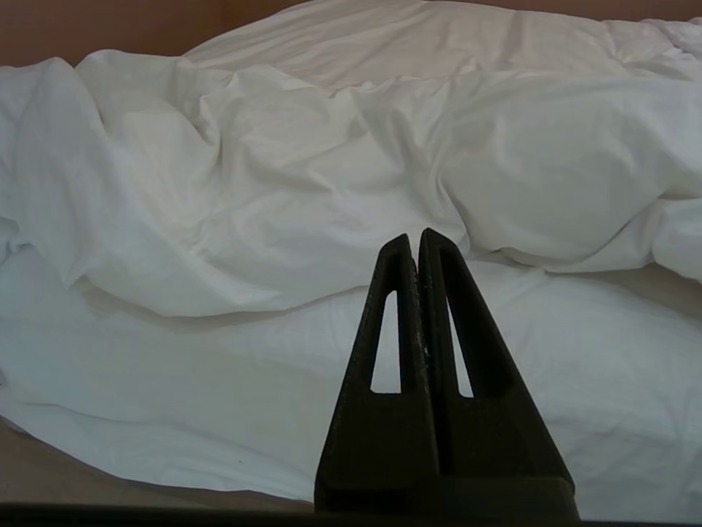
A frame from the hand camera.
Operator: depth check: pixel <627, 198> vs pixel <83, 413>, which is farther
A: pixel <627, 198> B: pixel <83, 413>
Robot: B
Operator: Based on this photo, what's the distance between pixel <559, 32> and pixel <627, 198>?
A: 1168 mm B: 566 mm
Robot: A
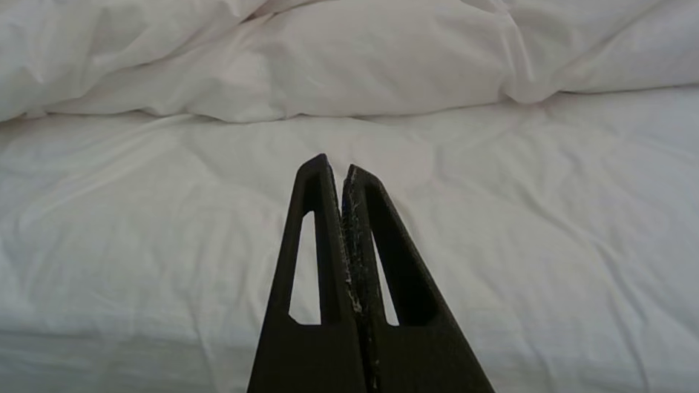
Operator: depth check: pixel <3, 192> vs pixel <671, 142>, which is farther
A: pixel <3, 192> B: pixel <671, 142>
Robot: B
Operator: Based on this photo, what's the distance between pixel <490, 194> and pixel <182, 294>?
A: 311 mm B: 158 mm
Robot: A
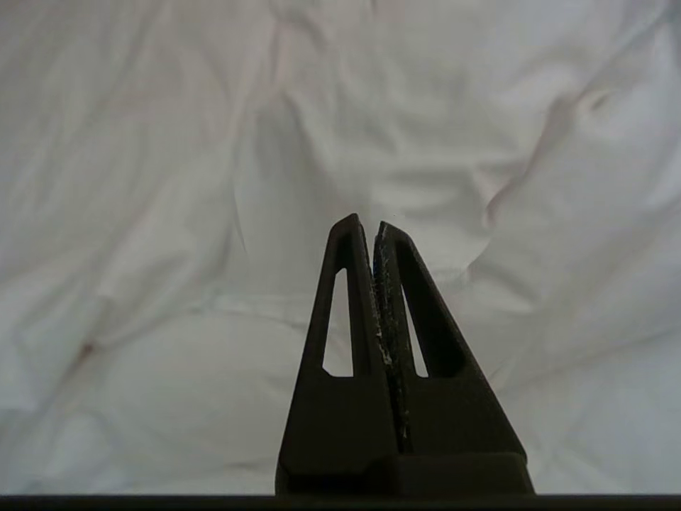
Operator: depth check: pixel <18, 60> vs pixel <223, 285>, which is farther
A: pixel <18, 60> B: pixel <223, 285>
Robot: A
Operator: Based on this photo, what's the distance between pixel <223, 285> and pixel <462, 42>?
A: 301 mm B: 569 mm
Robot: A
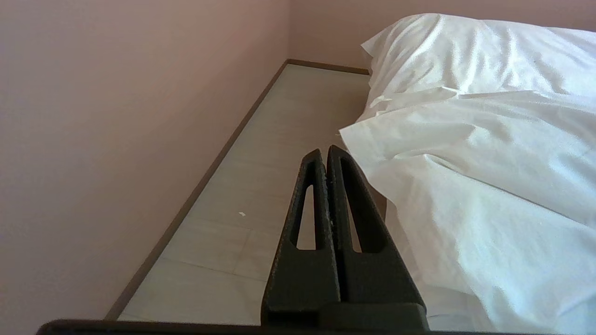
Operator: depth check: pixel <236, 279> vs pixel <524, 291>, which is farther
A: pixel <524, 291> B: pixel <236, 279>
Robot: B
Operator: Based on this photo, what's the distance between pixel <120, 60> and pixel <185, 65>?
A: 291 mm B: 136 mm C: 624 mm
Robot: A
